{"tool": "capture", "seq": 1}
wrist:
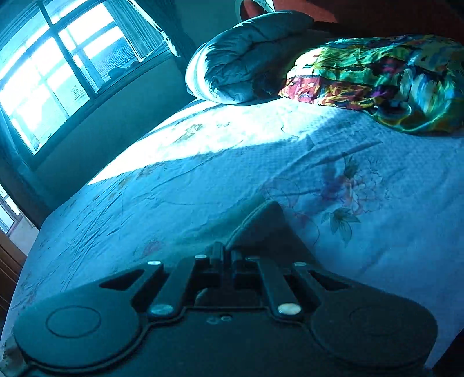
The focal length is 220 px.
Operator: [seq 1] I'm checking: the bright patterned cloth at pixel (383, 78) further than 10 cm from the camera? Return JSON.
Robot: {"result": true}
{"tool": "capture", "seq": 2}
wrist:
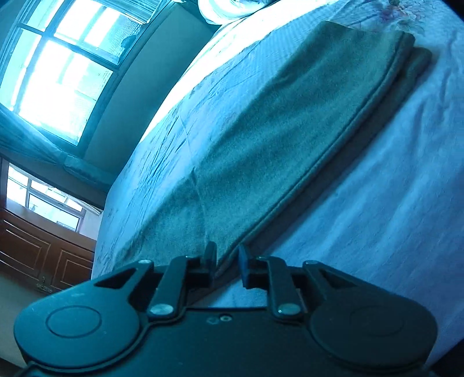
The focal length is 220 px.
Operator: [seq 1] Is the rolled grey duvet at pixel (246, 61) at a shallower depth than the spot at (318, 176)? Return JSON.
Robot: {"result": false}
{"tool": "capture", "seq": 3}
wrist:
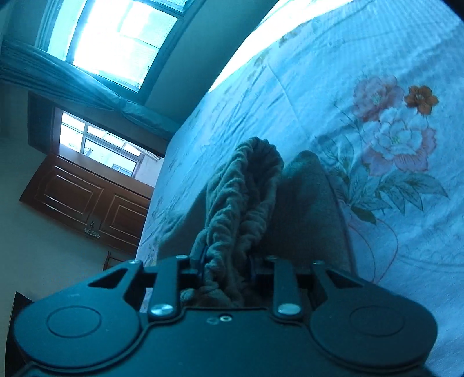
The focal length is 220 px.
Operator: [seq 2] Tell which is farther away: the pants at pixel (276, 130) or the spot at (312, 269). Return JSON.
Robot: {"result": "pants at pixel (276, 130)"}
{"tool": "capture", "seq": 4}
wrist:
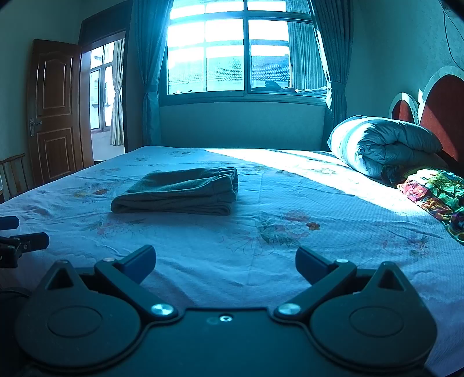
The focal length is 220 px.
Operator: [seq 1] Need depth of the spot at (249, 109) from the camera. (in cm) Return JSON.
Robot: {"result_cm": 59.4}
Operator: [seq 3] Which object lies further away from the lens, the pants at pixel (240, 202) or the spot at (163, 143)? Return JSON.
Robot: {"result": "spot at (163, 143)"}
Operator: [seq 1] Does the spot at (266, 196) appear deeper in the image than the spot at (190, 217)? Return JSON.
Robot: {"result": false}
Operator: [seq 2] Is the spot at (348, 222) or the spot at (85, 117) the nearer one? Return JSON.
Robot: {"result": "spot at (348, 222)"}
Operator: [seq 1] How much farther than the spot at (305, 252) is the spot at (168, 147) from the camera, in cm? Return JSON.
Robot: {"result_cm": 49.4}
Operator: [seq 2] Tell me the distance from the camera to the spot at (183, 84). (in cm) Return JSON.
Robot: {"result_cm": 84.5}
